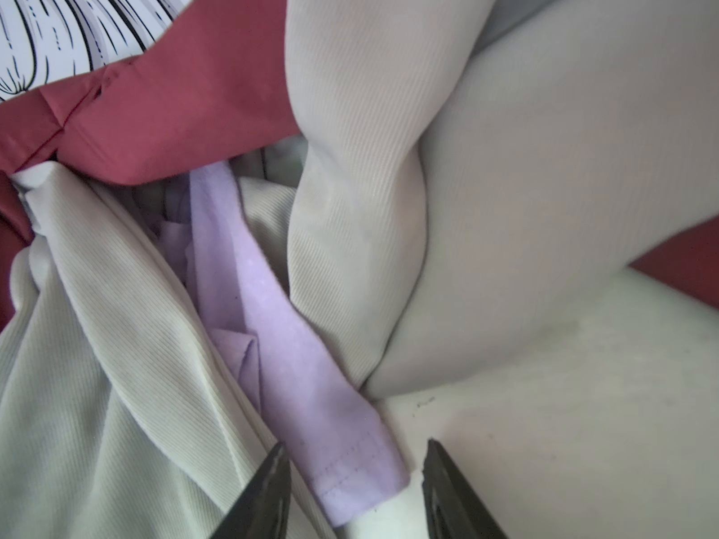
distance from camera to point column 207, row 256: 126 mm
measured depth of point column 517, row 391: 86 mm
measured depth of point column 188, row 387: 101 mm
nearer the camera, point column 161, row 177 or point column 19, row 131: point column 161, row 177
